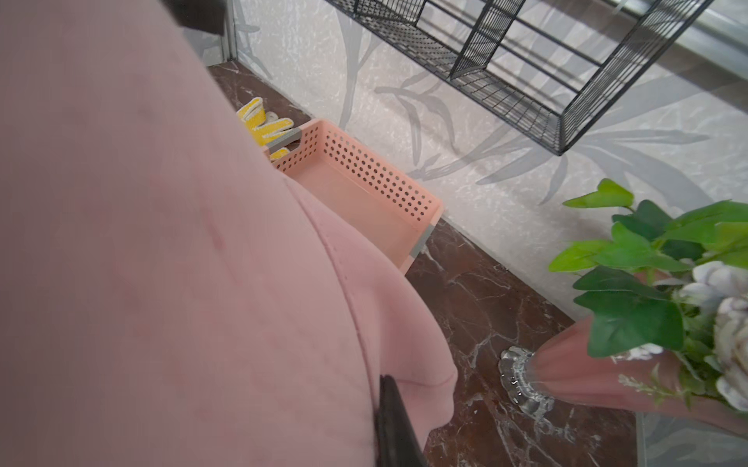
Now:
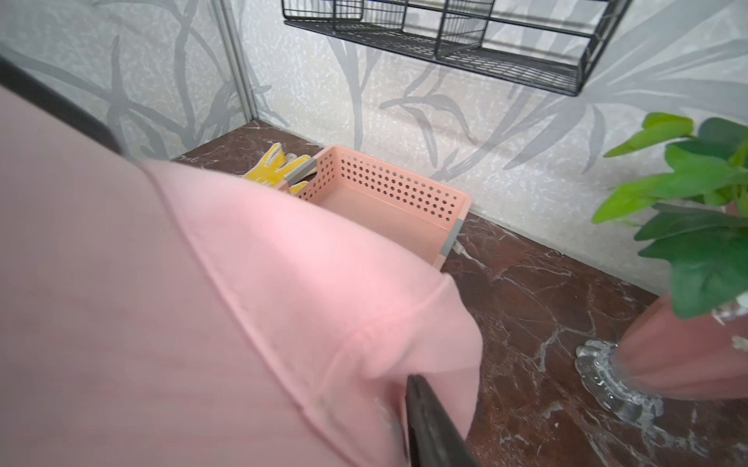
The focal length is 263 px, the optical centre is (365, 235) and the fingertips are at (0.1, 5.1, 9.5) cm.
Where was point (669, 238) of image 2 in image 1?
[597, 292]
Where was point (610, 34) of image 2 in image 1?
[600, 113]
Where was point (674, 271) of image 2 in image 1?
[595, 320]
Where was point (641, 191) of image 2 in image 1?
[588, 252]
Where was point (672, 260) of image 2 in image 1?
[596, 311]
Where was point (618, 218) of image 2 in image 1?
[567, 271]
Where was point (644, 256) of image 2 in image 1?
[577, 302]
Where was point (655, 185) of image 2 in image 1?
[598, 250]
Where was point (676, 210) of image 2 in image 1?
[605, 269]
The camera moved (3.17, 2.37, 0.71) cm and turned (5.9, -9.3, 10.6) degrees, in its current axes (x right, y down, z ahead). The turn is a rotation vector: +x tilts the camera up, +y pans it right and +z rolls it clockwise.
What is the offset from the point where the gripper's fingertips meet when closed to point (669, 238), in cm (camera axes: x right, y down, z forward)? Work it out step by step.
In image 1: (597, 292)
Lens distortion: small, but non-square pixels can throw off triangulation
Depth by eye ≈ 17.4 cm
Right of the camera = (x - centre x) · depth / focal length = (669 - 365) · 17.4 / 263 = 20.1 cm
Down from the camera = (y - centre y) · depth / focal length = (238 - 235) · 17.4 / 263 = 0.2 cm
From the fingertips = (right, down, depth) - fingertips = (20.1, 0.2, 17.4) - (0.1, 5.1, 9.5) = (20.0, -4.9, 7.9) cm
Would the fingertips close on that exact spot? no
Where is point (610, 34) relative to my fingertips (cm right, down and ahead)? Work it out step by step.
In image 1: (600, 113)
Lens distortion: small, but non-square pixels can throw off triangulation
Depth by eye ≈ 18.2 cm
Right of the camera ≈ 17.0 cm
Down from the camera ≈ -13.0 cm
From the fingertips = (right, down, depth) - fingertips = (17.0, -13.0, 18.2) - (0.1, 5.1, 9.5) = (16.9, -18.1, 8.7) cm
Would the fingertips close on that exact spot? no
